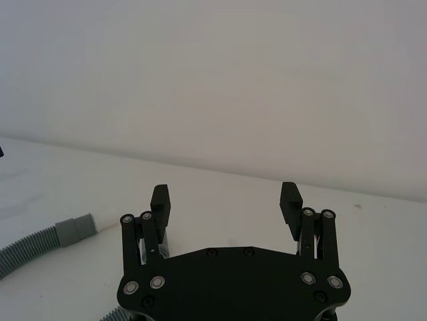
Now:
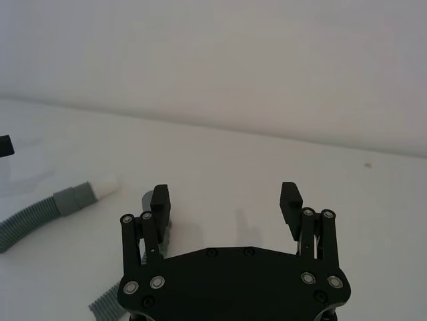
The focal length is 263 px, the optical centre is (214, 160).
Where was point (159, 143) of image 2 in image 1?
[160, 182]
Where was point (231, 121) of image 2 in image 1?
[228, 164]
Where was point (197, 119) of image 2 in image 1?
[196, 162]
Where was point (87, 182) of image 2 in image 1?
[89, 214]
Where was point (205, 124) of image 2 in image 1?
[203, 167]
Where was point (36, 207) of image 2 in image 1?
[37, 236]
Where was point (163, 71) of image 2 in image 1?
[167, 117]
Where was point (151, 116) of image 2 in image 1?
[152, 158]
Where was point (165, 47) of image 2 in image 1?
[170, 96]
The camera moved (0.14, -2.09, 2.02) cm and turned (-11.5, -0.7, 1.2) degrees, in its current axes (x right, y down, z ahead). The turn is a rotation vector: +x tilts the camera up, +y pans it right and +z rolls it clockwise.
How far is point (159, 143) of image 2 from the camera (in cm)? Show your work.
Match in image 1: (160, 182)
Lens distortion: small
With the camera's turn undone = (160, 182) rotated by (11.5, 0.7, -1.2) degrees = (163, 130)
Disparity in y = 130 - 143 = -13 px
Pixels from centre = 130 - 160 = -30 px
Depth = (focal length * move down - pixels from centre * move ahead) / disparity = (263 * (-2.09) - (-30) * 2.02) / (-13) = (-549.67 - (-60.6)) / (-13) = -489.07 / (-13) = 37.6 cm
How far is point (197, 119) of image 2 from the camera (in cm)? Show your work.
Match in image 1: (196, 162)
Lens distortion: small
With the camera's turn undone = (196, 162) rotated by (11.5, 0.7, -1.2) degrees = (198, 109)
Disparity in y = 109 - 119 = -10 px
Pixels from centre = 109 - 160 = -51 px
Depth = (focal length * move down - pixels from centre * move ahead) / disparity = (263 * (-2.09) - (-51) * 2.02) / (-10) = (-549.67 - (-103.02)) / (-10) = -446.65 / (-10) = 44.7 cm
